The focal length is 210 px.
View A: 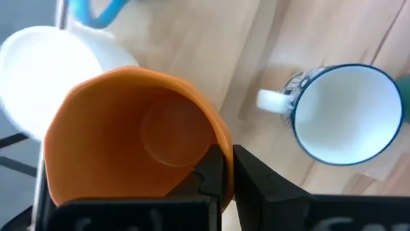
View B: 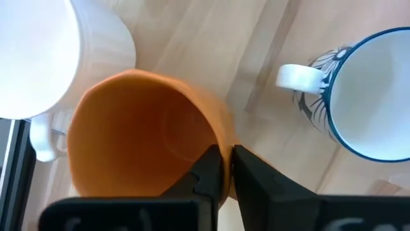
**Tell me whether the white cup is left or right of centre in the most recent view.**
left

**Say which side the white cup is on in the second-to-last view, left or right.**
right

